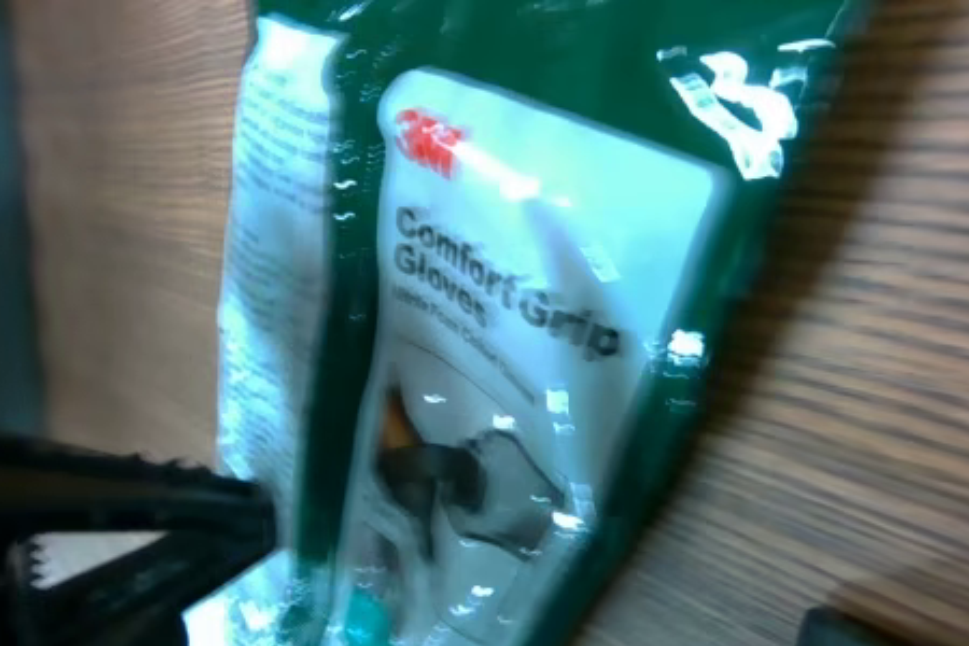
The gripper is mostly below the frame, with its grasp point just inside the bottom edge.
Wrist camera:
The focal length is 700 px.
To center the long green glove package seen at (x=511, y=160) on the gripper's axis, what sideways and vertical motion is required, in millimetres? right 3, up 59
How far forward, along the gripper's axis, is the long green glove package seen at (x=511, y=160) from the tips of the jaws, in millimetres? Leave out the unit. 35
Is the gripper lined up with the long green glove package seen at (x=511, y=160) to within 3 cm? No.
